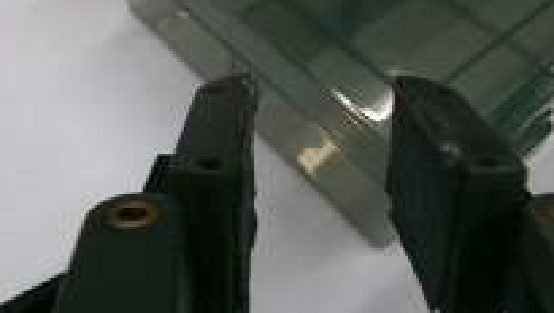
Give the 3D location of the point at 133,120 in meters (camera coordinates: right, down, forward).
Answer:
(-0.045, -0.012, 0.184)

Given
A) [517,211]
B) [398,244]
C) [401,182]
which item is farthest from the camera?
[398,244]

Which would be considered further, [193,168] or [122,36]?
[122,36]

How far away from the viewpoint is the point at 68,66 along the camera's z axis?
19.5 centimetres

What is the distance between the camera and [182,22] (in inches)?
7.17

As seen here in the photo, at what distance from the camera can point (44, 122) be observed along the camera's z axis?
0.182 m

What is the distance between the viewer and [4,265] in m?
0.156

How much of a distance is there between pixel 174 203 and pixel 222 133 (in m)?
0.015

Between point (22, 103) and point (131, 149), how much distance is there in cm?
4.0

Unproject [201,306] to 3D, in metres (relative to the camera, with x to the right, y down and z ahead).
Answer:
(-0.011, 0.021, 0.083)

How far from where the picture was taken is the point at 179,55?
0.647ft

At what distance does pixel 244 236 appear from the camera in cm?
8.5

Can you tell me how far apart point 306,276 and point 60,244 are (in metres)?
0.067

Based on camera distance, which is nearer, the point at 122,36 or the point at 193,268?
the point at 193,268

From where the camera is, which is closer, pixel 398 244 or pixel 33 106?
pixel 398 244

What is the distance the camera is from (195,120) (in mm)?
93

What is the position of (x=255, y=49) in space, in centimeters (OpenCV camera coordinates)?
(-0.5, -2.7, 14.8)

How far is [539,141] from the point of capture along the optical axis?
150 millimetres

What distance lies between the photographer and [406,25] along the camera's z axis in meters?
0.211

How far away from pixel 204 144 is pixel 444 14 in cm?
15.7

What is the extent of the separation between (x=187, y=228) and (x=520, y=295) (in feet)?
0.148

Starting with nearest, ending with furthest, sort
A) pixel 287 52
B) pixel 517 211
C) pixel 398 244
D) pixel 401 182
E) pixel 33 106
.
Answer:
1. pixel 517 211
2. pixel 401 182
3. pixel 287 52
4. pixel 398 244
5. pixel 33 106
